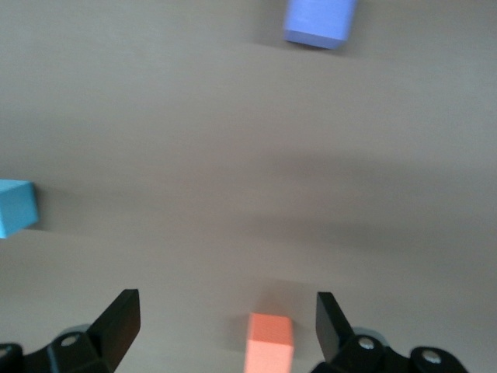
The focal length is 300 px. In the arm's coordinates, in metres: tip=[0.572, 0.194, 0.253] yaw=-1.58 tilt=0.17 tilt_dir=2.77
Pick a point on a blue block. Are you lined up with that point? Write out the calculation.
Blue block: pixel (16, 207)
Spot straight below the gripper: (251, 180)
Error right in the image ≈ -0.321 m
Error up in the image ≈ -0.029 m
Image right, in the arm's axes = (cos(yaw), sin(yaw)) = (cos(-1.58), sin(-1.58)) = (-0.009, -1.000)
Image up, in the arm's axes = (-sin(yaw), cos(yaw)) = (1.000, -0.009)
Move = error right × image right + error up × image up = -0.321 × (-0.009, -1.000) + (-0.029) × (1.000, -0.009) = (-0.026, 0.321) m
Goal = tip + move = (0.572, 0.194) + (-0.026, 0.321) = (0.546, 0.515) m
Length of the move = √((-0.026)² + 0.321²) = 0.322 m
Lined up (within 0.02 m)? 0.322 ≥ 0.02, so no
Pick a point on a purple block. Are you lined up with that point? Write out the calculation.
Purple block: pixel (320, 21)
Spot straight below the gripper: (251, 180)
Error right in the image ≈ 0.073 m
Error up in the image ≈ 0.180 m
Image right, in the arm's axes = (cos(yaw), sin(yaw)) = (cos(-1.58), sin(-1.58)) = (-0.009, -1.000)
Image up, in the arm's axes = (-sin(yaw), cos(yaw)) = (1.000, -0.009)
Move = error right × image right + error up × image up = 0.073 × (-0.009, -1.000) + 0.180 × (1.000, -0.009) = (0.179, -0.075) m
Goal = tip + move = (0.572, 0.194) + (0.179, -0.075) = (0.751, 0.119) m
Length of the move = √(0.179² + (-0.075)²) = 0.194 m
Lined up (within 0.02 m)? 0.194 ≥ 0.02, so no
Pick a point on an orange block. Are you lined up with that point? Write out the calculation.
Orange block: pixel (269, 342)
Spot straight below the gripper: (251, 180)
Error right in the image ≈ 0.024 m
Error up in the image ≈ -0.220 m
Image right, in the arm's axes = (cos(yaw), sin(yaw)) = (cos(-1.58), sin(-1.58)) = (-0.009, -1.000)
Image up, in the arm's axes = (-sin(yaw), cos(yaw)) = (1.000, -0.009)
Move = error right × image right + error up × image up = 0.024 × (-0.009, -1.000) + (-0.220) × (1.000, -0.009) = (-0.220, -0.022) m
Goal = tip + move = (0.572, 0.194) + (-0.220, -0.022) = (0.352, 0.172) m
Length of the move = √((-0.220)² + (-0.022)²) = 0.221 m
Lined up (within 0.02 m)? 0.221 ≥ 0.02, so no
